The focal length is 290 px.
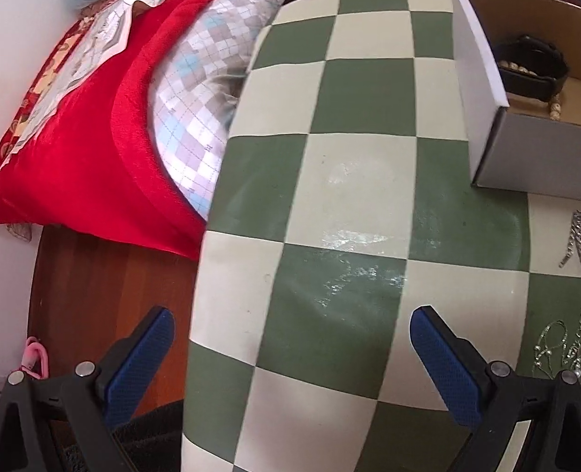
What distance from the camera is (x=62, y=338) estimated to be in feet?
3.08

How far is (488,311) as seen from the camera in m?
0.12

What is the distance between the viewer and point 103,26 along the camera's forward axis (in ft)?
1.64

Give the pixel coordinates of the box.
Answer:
(570, 168)

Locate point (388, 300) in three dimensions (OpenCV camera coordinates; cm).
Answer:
(5.2, 3.4, 14.4)

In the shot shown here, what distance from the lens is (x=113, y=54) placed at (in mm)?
269

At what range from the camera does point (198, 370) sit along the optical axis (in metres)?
0.17

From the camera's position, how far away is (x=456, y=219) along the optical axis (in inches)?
5.50

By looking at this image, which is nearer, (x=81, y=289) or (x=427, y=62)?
(x=427, y=62)

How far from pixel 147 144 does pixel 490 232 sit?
0.28m

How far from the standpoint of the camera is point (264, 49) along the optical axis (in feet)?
0.79

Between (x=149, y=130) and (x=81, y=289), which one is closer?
(x=149, y=130)

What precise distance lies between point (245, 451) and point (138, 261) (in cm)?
82.4

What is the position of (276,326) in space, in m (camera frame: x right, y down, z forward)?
(-0.008, 0.053, 0.162)

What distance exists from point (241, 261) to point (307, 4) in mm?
288

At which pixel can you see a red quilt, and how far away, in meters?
(101, 103), 0.246 meters

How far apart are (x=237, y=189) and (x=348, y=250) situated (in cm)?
9.1

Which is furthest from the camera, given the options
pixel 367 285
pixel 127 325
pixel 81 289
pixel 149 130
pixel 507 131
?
pixel 81 289

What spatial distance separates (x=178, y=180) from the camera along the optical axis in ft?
0.90
